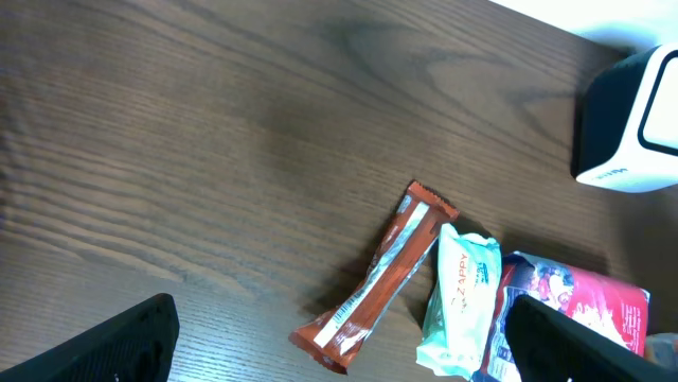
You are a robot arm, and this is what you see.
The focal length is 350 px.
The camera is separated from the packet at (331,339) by 25.4 cm.
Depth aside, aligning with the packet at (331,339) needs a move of 0.7 cm to the left and 13.7 cm down.
